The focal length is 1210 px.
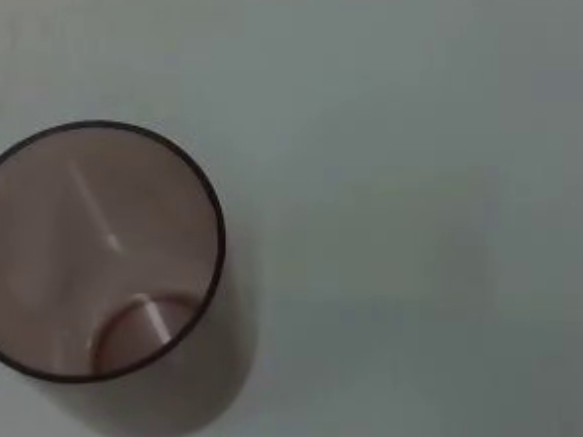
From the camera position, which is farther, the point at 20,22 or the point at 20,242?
the point at 20,22

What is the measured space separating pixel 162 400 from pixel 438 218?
0.128 meters

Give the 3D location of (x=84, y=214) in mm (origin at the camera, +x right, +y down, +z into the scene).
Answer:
(-59, -1, 348)

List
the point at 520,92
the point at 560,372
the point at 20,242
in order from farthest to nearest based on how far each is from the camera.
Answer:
the point at 520,92 → the point at 560,372 → the point at 20,242

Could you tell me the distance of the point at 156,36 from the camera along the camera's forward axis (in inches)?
17.42

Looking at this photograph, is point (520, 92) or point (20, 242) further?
point (520, 92)

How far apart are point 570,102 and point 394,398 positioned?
12.0cm

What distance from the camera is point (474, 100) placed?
422 millimetres

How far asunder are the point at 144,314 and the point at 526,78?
153mm

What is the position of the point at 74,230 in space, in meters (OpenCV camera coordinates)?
(-0.062, 0.004, 0.352)

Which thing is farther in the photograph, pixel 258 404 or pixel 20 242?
pixel 258 404

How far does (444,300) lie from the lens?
15.44 inches

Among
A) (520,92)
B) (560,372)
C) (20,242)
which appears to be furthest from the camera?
(520,92)

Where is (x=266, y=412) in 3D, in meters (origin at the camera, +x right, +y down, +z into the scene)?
(-0.008, 0.061, 0.381)

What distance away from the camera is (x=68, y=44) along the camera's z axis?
444 millimetres

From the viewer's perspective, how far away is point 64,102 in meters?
0.434

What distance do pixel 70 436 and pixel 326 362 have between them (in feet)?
0.278

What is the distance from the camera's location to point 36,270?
346 mm

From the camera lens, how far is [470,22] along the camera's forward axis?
1.425 ft

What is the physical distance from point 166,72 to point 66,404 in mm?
156

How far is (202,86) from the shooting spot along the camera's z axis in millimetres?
433

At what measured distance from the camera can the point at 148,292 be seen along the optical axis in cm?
40.0

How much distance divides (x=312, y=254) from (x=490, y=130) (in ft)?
0.245
